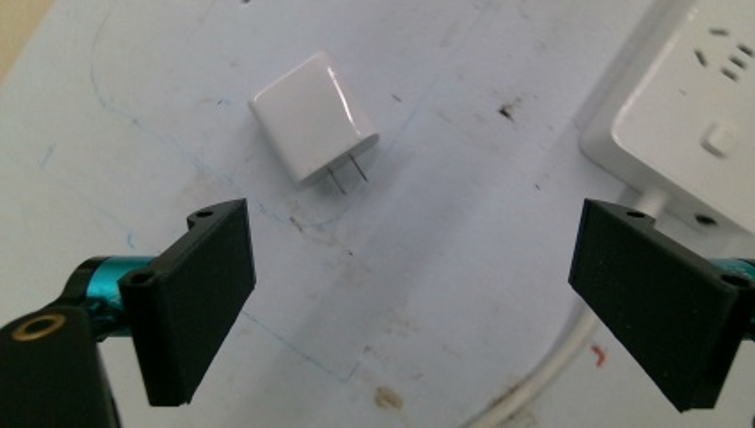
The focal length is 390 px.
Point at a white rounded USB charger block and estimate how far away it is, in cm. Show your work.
Pixel: (316, 122)
Endpoints: (280, 156), (357, 105)
Size in the image = √((357 − 280)² + (156 − 105)²) = 92 px
True size ≈ 4.4 cm
Depth = focal length × true size ÷ size in the image = 390 × 4.4 ÷ 92 = 18.7 cm
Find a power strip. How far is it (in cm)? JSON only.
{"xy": [670, 129], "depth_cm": 17.1}
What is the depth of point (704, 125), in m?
0.170
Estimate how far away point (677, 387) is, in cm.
7.2
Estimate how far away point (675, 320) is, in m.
0.072
